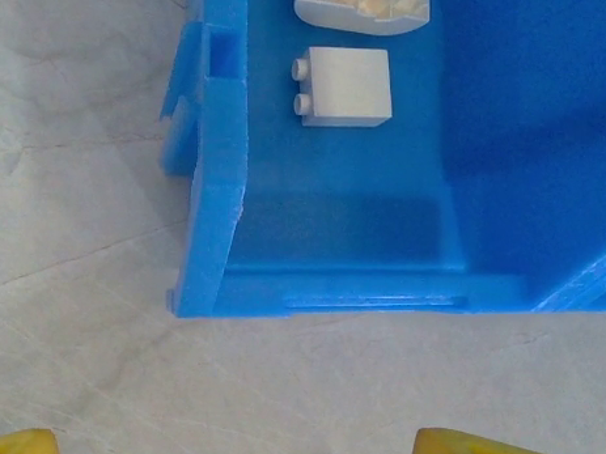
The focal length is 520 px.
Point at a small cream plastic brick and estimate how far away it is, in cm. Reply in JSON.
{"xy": [344, 81], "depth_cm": 23.0}
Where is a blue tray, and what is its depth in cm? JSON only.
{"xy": [501, 195], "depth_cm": 21.8}
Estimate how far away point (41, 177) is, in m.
0.218
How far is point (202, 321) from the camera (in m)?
0.231
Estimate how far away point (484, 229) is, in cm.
22.8
